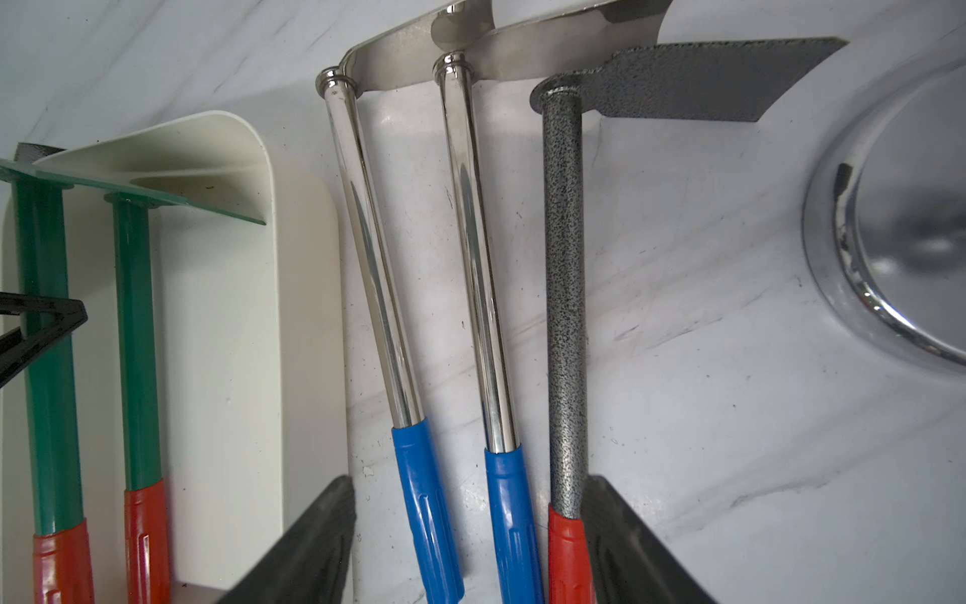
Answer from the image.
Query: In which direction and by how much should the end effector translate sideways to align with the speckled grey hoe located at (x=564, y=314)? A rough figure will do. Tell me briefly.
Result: 5 cm right, roughly.
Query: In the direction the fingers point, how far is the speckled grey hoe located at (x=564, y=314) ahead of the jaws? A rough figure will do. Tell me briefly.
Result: 11 cm ahead.
